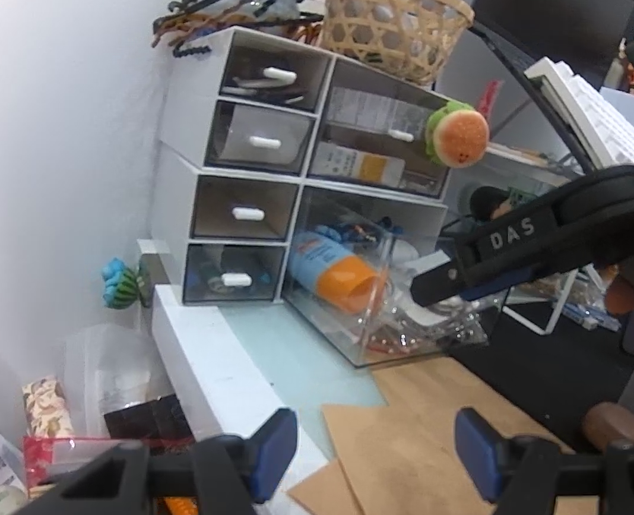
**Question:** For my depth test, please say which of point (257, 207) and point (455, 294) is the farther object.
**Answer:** point (257, 207)

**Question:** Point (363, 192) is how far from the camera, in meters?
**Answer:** 0.322 m

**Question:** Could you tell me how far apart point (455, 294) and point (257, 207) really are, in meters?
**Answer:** 0.151 m

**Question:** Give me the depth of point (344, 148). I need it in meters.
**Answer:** 0.310 m

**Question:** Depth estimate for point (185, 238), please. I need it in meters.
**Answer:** 0.275 m

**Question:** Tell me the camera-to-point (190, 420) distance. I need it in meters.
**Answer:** 0.226 m

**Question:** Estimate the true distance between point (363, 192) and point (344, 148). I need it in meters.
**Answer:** 0.036 m

